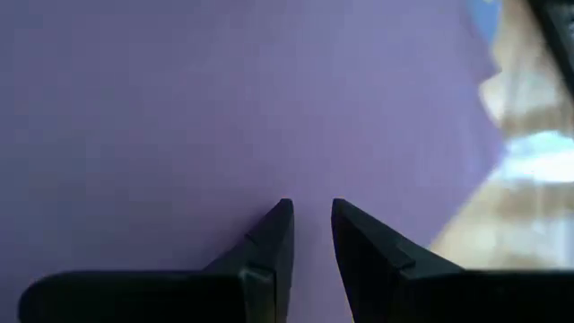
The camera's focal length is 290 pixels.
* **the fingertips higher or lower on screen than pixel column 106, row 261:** Higher.
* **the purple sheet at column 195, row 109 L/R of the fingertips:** Left.
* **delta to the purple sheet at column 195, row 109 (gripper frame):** Left: 43 mm; up: 39 mm; forward: 7 mm.
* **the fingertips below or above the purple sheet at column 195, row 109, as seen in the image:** Below.
